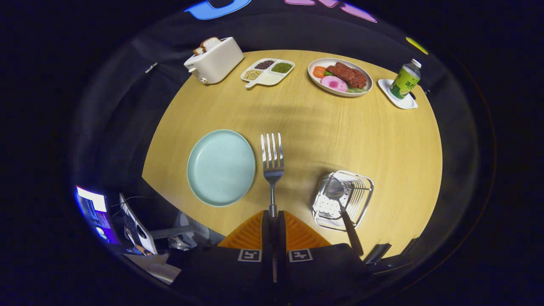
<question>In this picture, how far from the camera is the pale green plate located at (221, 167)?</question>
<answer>33.0 cm.</answer>
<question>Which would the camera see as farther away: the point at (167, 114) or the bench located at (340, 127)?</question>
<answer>The point at (167, 114).</answer>
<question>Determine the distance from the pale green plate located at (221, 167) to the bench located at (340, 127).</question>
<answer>31.2 cm.</answer>
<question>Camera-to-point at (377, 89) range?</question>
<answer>30.6 cm.</answer>
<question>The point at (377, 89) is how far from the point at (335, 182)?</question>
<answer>38.5 cm.</answer>
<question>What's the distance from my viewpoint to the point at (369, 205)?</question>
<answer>23.4 cm.</answer>
